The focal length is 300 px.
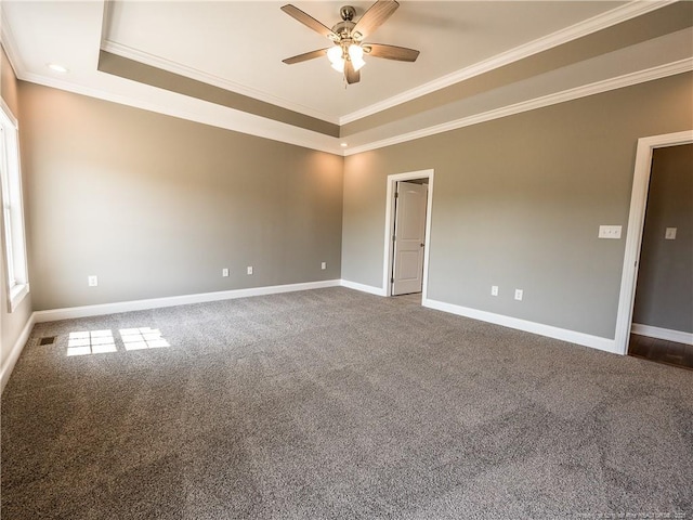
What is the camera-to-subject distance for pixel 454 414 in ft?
6.49

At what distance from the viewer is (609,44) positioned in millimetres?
2414

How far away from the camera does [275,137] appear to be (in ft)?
16.2

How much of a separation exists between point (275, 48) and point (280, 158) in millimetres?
2188

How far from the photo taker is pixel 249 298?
190 inches

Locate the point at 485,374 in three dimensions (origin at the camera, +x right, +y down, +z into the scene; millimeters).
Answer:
(1173, 963, 2541)

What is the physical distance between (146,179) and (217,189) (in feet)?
2.87

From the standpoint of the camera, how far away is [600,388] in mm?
2365

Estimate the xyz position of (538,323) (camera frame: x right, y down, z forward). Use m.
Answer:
(2.27, 0.75, 3.56)

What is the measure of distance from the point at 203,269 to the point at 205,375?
2.44 m

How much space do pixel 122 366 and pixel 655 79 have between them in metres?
5.29

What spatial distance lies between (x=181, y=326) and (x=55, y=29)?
9.24 feet

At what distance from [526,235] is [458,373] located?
2057 mm

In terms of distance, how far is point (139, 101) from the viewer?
372 cm

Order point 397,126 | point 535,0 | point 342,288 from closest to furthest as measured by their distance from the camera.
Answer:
point 535,0 < point 397,126 < point 342,288

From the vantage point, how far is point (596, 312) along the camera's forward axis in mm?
3176

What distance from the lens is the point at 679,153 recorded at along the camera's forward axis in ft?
11.3

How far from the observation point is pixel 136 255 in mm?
3934

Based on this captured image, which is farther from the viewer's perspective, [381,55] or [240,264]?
[240,264]

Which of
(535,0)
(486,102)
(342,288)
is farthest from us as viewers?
(342,288)

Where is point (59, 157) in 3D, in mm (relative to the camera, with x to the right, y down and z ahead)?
(-3204, -1140, 3359)
